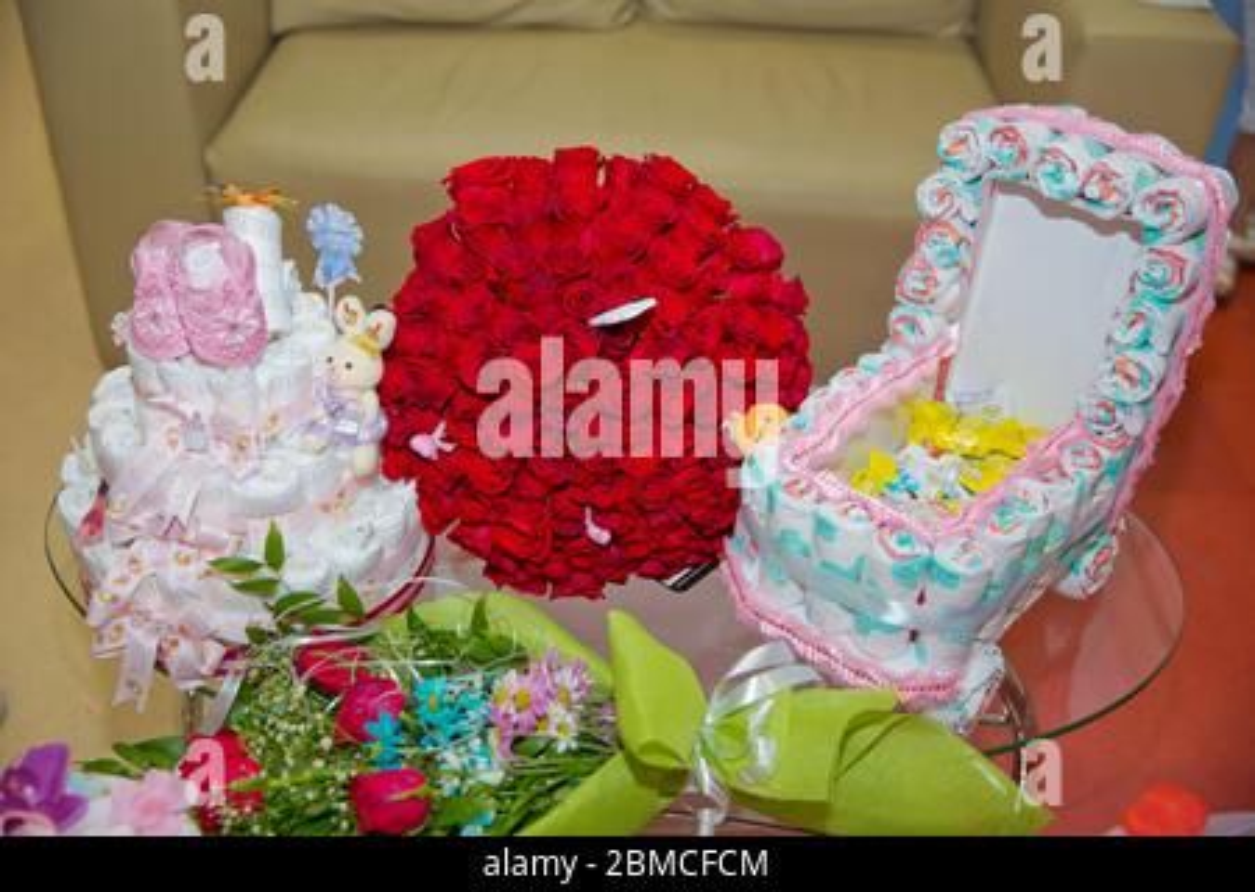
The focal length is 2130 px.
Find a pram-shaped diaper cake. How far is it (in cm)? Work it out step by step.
Pixel: (988, 408)
Edge pixels: (826, 670), (1150, 140)
Size in the image = sqrt((1150 - 826)^2 + (670 - 140)^2) = 621 px
True size ≈ 55.2 cm
Depth = focal length * true size / size in the image = 2130 * 55.2 / 621 = 189.3 cm
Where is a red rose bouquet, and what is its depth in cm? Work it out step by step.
Pixel: (564, 316)
Edge pixels: (520, 589), (642, 160)
Size in the image = sqrt((642 - 520)^2 + (589 - 160)^2) = 446 px
True size ≈ 38.9 cm
Depth = focal length * true size / size in the image = 2130 * 38.9 / 446 = 185.8 cm
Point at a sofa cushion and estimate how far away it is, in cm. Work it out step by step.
Pixel: (623, 96)
Edge pixels: (238, 112), (991, 101)
Size in the image = sqrt((991 - 238)^2 + (112 - 101)^2) = 753 px
True size ≈ 92.1 cm
Depth = focal length * true size / size in the image = 2130 * 92.1 / 753 = 260.5 cm
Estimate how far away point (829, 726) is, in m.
1.611
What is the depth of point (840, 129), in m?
2.586
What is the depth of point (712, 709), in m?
1.676
